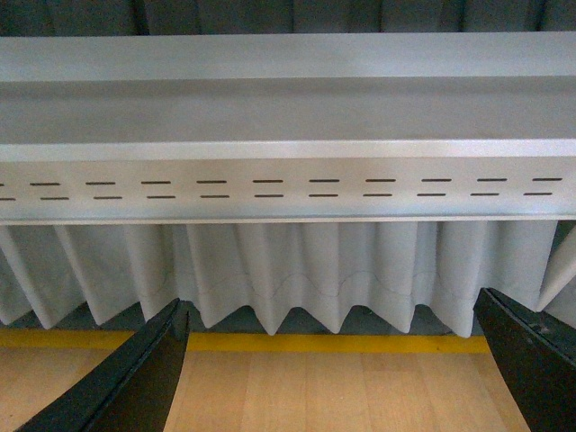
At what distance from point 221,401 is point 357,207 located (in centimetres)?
46.4

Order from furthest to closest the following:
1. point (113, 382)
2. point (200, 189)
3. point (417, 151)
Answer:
point (200, 189)
point (417, 151)
point (113, 382)

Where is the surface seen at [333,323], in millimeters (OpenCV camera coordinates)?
(91, 210, 729)

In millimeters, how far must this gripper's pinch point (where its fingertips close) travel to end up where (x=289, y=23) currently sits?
480

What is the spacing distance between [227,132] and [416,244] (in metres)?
0.483

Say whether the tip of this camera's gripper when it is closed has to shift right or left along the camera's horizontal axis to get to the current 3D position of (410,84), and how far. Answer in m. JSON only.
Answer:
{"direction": "right", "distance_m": 0.153}

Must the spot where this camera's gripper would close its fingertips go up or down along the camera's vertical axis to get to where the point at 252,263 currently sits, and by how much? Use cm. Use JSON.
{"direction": "down", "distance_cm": 6.6}

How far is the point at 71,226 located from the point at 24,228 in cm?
11.0

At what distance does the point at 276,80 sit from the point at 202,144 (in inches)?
5.31

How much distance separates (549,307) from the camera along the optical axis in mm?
673

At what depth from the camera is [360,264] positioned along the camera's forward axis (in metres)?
0.741

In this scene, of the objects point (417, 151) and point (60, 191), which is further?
point (60, 191)

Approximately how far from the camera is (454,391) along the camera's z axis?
0.703 metres

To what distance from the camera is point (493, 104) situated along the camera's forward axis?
48.1 centimetres

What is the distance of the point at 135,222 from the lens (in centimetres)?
72.7

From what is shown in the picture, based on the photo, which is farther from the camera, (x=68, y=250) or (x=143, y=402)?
(x=68, y=250)

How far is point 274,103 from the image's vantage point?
0.490 meters

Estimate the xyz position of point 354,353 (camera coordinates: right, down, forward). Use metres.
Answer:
(0.140, 0.284, 0.763)

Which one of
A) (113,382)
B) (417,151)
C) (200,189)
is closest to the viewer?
(113,382)

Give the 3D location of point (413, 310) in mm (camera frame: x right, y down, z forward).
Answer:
(249, 180, 710)

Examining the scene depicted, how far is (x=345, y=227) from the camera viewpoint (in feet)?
2.499

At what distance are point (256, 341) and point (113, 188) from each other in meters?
0.424

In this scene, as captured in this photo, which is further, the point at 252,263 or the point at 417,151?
the point at 252,263

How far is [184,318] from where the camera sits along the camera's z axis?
0.100m

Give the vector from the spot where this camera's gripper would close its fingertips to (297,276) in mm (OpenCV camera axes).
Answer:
(10, 93, 635)

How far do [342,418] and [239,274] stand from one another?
1.106ft

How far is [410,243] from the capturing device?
2.452 ft
